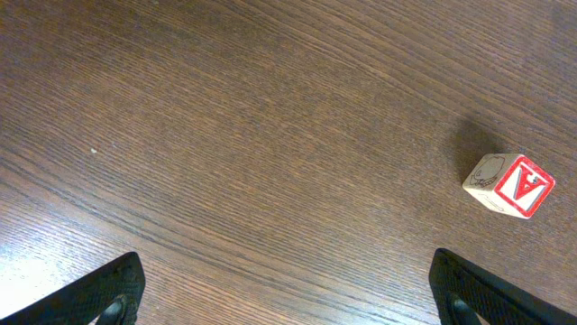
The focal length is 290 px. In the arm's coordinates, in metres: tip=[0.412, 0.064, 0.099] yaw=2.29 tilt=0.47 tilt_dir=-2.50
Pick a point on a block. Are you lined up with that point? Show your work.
Block: at (508, 181)
Where the gripper would land: (282, 214)
Error right in the image ~ 0.137 m
Error up in the image ~ 0.025 m
Image right, in the arm's axes = (cos(yaw), sin(yaw)) = (cos(2.29), sin(2.29)) = (-0.659, 0.752)
Image up, in the arm's axes = (-sin(yaw), cos(yaw)) = (-0.752, -0.659)
Move = error right * image right + error up * image up = 0.137 * (-0.659, 0.752) + 0.025 * (-0.752, -0.659) = (-0.109, 0.087) m
New position = tip + move = (0.412, 0.064) + (-0.109, 0.087) = (0.303, 0.151) m
Distance to move = sqrt((-0.109)**2 + 0.087**2) = 0.139 m
Lined up (within 0.02 m)? 0.139 >= 0.02, so no
